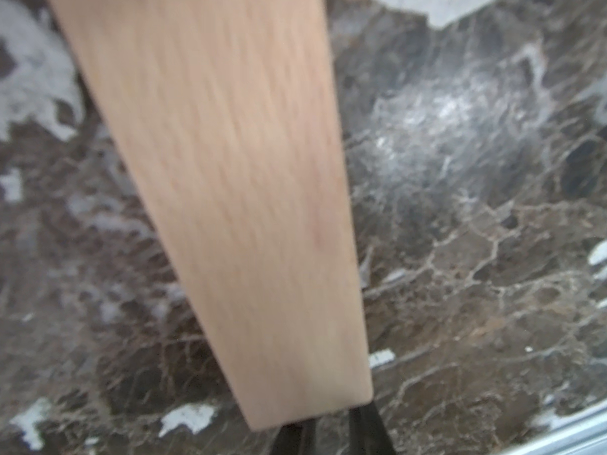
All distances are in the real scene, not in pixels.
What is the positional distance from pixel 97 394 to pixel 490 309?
10.2 cm

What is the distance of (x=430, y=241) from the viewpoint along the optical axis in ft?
0.238

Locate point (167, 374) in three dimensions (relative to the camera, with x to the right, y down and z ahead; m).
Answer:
(-0.033, 0.034, 0.087)

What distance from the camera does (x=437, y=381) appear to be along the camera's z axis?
0.099 m

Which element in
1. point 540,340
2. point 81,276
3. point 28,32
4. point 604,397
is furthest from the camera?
point 604,397

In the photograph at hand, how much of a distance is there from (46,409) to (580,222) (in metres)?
0.136

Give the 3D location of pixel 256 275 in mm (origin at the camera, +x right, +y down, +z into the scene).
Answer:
(-7, 7, 55)

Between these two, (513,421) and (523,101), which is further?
(513,421)

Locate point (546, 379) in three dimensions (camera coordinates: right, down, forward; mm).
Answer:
(81, 47, 105)

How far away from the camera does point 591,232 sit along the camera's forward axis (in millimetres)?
75

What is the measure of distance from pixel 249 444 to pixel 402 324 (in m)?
0.061

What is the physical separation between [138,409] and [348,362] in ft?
0.200

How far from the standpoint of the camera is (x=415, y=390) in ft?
0.329

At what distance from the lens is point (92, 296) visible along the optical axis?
0.241 ft

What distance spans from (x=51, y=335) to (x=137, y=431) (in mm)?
37

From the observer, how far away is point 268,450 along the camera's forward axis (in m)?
0.109

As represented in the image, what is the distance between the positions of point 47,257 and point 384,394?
89 mm

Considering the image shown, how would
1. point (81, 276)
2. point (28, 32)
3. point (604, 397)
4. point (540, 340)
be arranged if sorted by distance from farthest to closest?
point (604, 397), point (540, 340), point (81, 276), point (28, 32)

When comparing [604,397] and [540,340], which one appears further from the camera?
[604,397]

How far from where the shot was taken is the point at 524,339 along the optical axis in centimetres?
9.3

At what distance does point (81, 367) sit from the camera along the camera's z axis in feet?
0.273

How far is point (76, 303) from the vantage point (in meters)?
0.074

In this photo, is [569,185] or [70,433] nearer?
[569,185]
